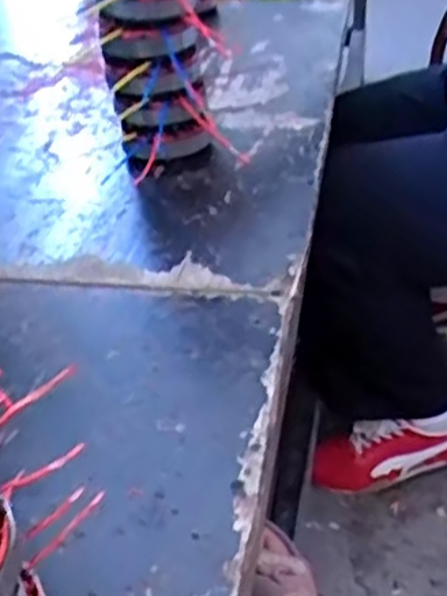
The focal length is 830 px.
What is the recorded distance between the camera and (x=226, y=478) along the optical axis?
45.7 cm

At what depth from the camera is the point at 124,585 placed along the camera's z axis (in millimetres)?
408

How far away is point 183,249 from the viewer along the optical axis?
65.7 centimetres

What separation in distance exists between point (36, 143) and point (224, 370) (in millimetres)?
428

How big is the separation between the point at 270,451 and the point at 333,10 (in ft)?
2.62

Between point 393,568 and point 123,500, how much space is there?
0.67 metres

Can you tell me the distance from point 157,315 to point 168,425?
0.12m

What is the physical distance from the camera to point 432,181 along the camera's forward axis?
87.1 cm

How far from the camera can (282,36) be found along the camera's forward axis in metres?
1.03

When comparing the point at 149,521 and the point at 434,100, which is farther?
the point at 434,100

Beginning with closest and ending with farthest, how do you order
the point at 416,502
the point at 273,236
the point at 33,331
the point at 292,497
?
1. the point at 33,331
2. the point at 273,236
3. the point at 292,497
4. the point at 416,502

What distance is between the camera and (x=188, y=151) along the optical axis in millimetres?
774

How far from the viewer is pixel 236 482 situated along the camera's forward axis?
0.45 metres

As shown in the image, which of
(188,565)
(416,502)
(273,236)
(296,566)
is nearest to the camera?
(188,565)

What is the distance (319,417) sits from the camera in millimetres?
1150

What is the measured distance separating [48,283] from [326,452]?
60.8cm

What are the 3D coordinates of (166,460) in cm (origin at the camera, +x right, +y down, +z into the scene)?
(-3.3, 9.4, 47.5)

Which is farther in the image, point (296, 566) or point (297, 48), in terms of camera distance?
point (297, 48)

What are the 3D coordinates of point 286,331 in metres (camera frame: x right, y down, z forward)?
(0.044, 0.023, 0.570)

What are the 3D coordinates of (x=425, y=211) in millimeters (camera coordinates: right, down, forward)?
(212, -91, 876)

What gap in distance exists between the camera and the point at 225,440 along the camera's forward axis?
0.48m

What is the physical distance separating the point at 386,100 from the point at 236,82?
0.694 ft

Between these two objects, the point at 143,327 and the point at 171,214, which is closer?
the point at 143,327
